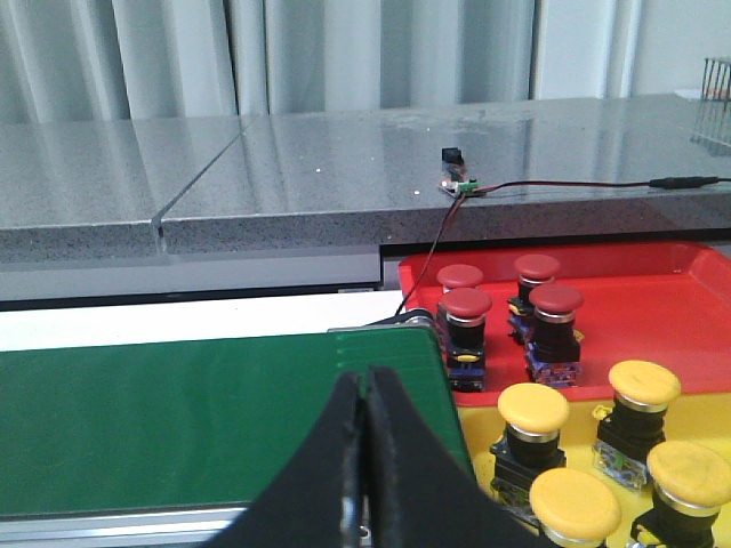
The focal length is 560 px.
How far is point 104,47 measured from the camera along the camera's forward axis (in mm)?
1102

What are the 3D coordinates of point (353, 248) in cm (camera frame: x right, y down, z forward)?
(-0.9, -1.3, 59.1)

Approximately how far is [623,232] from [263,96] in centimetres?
78.4

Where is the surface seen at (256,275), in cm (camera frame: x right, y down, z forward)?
(-11.4, 1.6, 60.8)

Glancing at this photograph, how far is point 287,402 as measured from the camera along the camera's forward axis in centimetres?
33.6

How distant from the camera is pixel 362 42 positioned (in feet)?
3.68

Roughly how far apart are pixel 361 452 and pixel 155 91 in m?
1.20

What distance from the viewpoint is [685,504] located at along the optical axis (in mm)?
258

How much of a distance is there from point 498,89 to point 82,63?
2.760 feet

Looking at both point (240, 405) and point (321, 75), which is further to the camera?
point (321, 75)

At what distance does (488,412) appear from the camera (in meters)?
0.38

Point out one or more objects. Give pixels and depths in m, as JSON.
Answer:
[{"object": "yellow tray", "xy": [475, 428], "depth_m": 0.380}, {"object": "green conveyor belt", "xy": [206, 422], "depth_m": 0.323}, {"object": "small circuit board", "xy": [460, 183], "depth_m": 0.581}, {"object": "red tray", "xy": [663, 308], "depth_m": 0.540}]

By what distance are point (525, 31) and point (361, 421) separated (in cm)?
117.8

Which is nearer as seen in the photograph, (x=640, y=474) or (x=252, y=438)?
(x=252, y=438)

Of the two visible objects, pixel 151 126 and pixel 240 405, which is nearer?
pixel 240 405

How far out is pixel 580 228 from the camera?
572 mm

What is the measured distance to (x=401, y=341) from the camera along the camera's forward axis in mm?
387

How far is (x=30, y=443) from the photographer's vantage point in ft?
1.03
